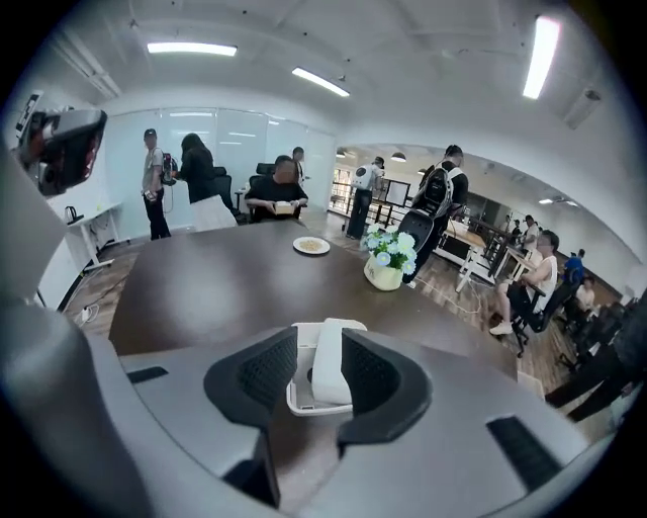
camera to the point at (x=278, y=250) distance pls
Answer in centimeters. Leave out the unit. 58.0
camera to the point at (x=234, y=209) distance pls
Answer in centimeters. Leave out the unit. 226.1
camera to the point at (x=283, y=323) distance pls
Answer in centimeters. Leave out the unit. 30.3
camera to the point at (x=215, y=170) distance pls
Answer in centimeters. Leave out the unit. 206.9
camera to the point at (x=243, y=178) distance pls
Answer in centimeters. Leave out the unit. 290.5
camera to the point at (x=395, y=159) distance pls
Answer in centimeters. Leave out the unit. 427.9
